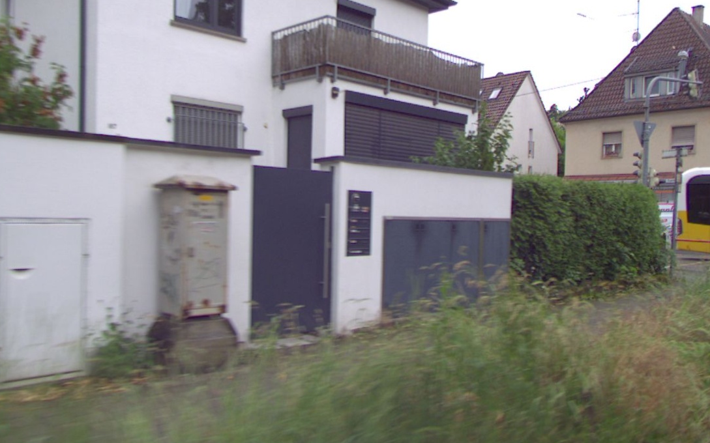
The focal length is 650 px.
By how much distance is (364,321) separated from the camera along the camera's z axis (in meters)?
7.54

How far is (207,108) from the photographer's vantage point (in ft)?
42.9

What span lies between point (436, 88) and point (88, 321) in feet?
39.3

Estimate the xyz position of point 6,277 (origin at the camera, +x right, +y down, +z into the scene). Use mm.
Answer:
(-2614, 403, 4664)

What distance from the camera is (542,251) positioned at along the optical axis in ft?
34.8

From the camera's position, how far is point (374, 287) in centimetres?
768

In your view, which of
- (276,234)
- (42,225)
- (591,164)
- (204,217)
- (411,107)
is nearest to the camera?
(42,225)

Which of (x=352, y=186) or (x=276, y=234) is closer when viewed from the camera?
(x=276, y=234)

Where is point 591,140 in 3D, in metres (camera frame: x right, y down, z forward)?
(14.51, -4.84, 41.38)

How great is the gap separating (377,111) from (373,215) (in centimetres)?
707

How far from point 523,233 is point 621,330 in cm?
380

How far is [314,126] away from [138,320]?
8.35 meters

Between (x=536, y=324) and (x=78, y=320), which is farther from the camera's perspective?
(x=536, y=324)

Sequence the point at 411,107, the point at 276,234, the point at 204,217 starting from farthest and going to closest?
the point at 411,107 > the point at 276,234 > the point at 204,217

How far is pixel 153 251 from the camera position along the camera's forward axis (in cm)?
564

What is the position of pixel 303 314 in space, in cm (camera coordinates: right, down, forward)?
(-57, 97, 697)

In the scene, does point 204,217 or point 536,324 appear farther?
point 536,324

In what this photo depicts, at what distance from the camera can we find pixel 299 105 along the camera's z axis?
44.7 feet

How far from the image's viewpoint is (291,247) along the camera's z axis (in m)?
6.81

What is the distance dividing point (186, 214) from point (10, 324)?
1560mm

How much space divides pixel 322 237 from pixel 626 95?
124 ft

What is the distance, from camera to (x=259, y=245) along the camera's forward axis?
6.46 meters

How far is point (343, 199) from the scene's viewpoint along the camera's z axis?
7.25m
